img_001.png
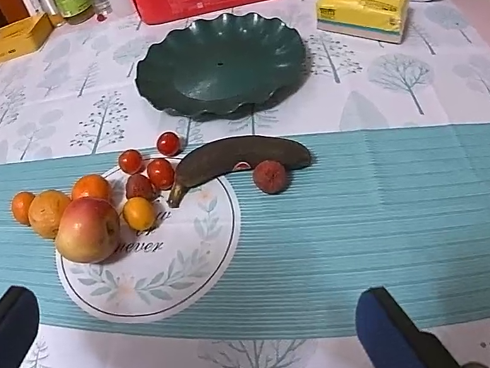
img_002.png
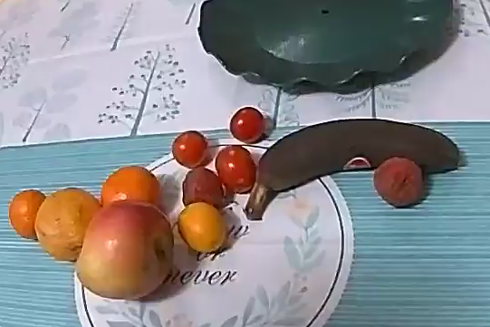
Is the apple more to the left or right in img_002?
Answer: left
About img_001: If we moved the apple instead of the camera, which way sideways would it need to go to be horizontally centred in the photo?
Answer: right
